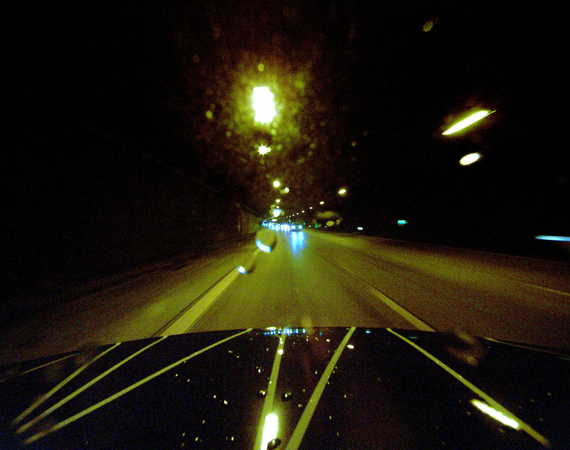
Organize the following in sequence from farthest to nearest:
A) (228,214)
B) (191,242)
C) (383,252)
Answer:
(228,214), (191,242), (383,252)

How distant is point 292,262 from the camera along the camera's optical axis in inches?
347

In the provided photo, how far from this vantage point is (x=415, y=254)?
975 cm

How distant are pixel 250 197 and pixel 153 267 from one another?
70.1ft

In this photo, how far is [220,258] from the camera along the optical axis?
1074 centimetres

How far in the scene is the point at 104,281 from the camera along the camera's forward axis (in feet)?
19.2

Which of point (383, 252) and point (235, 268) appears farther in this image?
point (383, 252)

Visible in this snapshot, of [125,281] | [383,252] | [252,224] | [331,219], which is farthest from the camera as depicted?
[331,219]

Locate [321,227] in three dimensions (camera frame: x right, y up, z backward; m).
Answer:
(9.24, -0.08, -52.15)

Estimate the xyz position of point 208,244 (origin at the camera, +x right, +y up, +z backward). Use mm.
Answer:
(-5398, -1223, -13991)

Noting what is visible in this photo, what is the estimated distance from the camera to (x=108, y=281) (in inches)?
231

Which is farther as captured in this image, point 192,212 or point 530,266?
point 192,212

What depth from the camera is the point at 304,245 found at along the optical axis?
51.1ft

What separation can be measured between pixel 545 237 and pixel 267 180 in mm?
16515

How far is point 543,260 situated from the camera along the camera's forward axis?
24.6 ft

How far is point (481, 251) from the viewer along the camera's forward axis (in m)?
9.81

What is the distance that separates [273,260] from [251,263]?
3.41ft

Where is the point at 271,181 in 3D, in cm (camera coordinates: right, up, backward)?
(-120, 383, -1662)

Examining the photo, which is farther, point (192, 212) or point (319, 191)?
point (319, 191)

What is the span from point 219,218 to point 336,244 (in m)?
9.72

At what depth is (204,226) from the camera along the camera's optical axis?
13.3 meters

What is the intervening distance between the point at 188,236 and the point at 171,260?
1951 mm

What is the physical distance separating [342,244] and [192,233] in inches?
427
